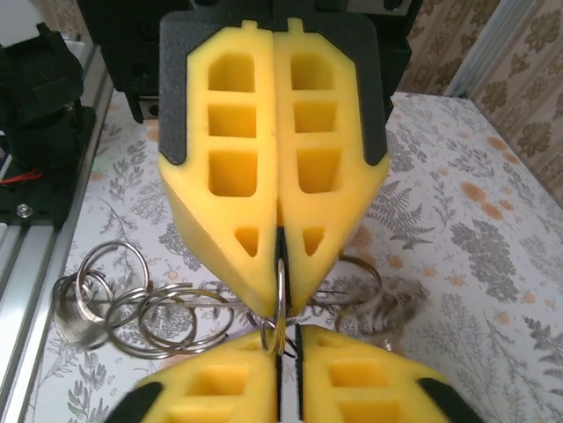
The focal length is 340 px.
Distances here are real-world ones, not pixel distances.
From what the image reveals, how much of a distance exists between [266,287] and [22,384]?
0.306 metres

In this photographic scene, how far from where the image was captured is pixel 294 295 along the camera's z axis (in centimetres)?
7.0

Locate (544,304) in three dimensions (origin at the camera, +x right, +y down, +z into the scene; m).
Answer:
(0.324, 0.116, 0.422)

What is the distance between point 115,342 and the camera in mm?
299

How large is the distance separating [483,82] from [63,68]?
0.806 m

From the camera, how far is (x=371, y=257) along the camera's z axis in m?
0.415

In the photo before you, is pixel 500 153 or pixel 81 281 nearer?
pixel 81 281

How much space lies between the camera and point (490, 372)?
351 mm

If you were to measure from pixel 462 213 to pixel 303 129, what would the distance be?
0.488 m

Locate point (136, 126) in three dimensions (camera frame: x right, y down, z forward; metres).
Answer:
(-0.207, -0.119, 0.480)

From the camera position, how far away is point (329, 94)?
8.0cm

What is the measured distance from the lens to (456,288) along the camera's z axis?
41.1 cm

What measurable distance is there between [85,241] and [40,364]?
12.2cm

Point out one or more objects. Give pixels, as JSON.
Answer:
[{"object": "keyring", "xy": [280, 328]}]

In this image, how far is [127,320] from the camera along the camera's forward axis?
0.312 meters

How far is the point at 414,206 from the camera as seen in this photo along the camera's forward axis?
19.23 inches

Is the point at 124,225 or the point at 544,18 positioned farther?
the point at 544,18

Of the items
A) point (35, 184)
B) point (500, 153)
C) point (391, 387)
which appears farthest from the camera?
point (500, 153)
